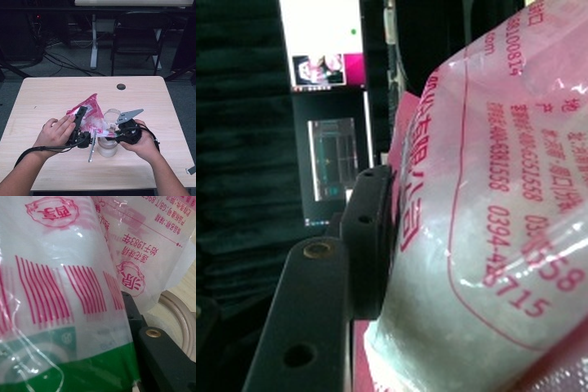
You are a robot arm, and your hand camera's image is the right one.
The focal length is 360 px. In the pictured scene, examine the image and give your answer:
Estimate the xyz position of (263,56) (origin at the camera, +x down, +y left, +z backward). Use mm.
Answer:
(-1046, 954, -2710)

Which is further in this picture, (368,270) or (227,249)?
(227,249)

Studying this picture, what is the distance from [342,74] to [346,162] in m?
0.538

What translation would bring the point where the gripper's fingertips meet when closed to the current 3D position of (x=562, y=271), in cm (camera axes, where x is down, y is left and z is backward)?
(1.2, -1.5, 4.7)

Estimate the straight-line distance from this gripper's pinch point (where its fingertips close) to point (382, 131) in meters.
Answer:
2.126

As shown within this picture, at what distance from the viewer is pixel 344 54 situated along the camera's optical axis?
2.173m

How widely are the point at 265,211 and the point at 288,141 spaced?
1.933 feet

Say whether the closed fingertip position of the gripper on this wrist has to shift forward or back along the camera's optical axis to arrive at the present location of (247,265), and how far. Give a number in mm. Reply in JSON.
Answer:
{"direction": "forward", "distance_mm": 2835}

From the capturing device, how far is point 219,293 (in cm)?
298.7

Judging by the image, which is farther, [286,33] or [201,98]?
[201,98]

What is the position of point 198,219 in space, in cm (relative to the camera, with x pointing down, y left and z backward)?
(18.8, 152.9, -290.5)

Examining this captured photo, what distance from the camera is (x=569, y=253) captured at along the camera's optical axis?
0.209 feet

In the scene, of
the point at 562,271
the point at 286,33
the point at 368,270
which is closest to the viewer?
the point at 562,271

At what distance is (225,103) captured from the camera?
109.30 inches

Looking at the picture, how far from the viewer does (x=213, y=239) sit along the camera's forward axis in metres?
2.926

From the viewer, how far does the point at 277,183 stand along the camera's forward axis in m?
2.838

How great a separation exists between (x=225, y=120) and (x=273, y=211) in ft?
2.570

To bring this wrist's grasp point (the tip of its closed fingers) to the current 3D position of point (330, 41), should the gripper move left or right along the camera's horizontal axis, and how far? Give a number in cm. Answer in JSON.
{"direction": "left", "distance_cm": 38.5}

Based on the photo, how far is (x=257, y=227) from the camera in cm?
289.9

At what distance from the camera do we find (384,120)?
218.9cm

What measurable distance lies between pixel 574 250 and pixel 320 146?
222.2 cm

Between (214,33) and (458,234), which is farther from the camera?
(214,33)

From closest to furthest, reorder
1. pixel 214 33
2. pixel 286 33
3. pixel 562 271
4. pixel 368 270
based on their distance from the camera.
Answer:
1. pixel 562 271
2. pixel 368 270
3. pixel 286 33
4. pixel 214 33

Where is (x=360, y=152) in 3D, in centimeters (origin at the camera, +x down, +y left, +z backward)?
(-26.7, 19.2, -220.6)

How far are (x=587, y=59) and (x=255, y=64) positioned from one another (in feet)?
9.725

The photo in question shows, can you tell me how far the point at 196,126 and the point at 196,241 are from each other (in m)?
0.904

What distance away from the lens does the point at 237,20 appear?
2.684 metres
